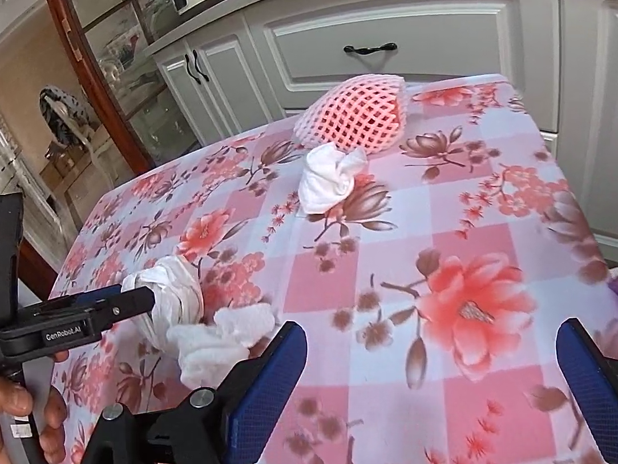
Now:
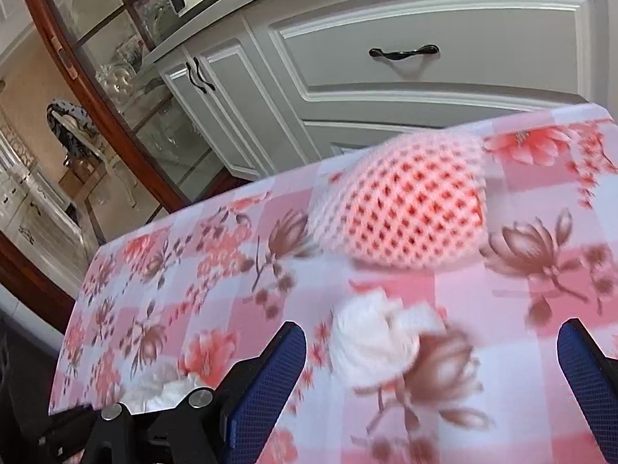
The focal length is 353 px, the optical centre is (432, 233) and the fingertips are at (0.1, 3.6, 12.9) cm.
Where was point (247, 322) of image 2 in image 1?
[240, 201]
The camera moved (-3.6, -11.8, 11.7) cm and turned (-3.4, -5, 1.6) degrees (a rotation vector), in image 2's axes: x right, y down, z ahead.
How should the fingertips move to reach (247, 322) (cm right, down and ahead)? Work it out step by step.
In image 1: (240, 201)
Lens distortion: too large to triangulate
Depth by eye ≈ 23.8 cm
Right of the camera ≈ -14.3 cm
Down from the camera ≈ 6.8 cm
From the fingertips = (right, down, depth) − fingertips = (-14.3, 6.8, 23.8) − (0.1, 3.6, 12.9) = (-14.4, 3.2, 10.9) cm
Between the fingers? no
